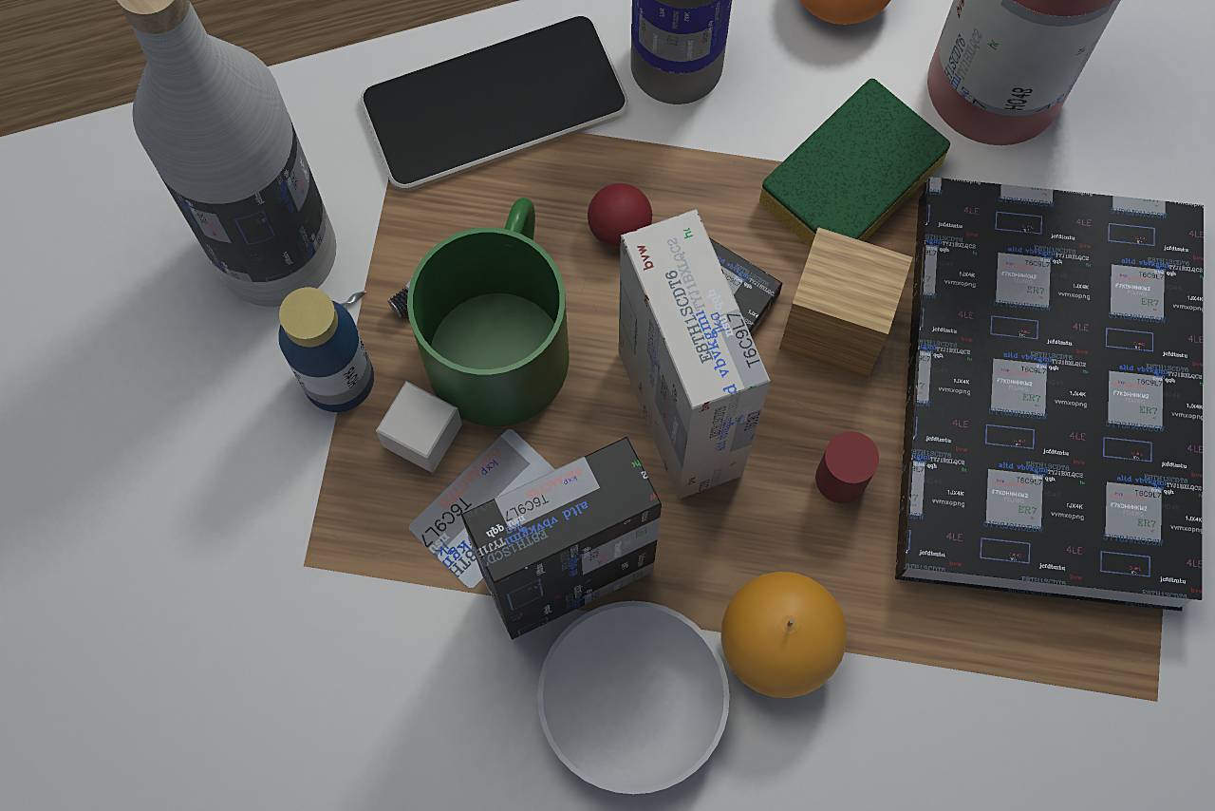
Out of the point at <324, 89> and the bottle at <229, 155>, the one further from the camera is the point at <324, 89>.
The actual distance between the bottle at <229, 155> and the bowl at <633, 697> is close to 37.3 centimetres.
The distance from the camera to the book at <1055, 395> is 96.3 centimetres.
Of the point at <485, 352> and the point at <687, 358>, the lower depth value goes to the point at <687, 358>.
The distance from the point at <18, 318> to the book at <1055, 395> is 62.6 centimetres.
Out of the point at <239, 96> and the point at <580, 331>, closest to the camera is the point at <239, 96>.
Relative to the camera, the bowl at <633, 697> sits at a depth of 94.0 centimetres.
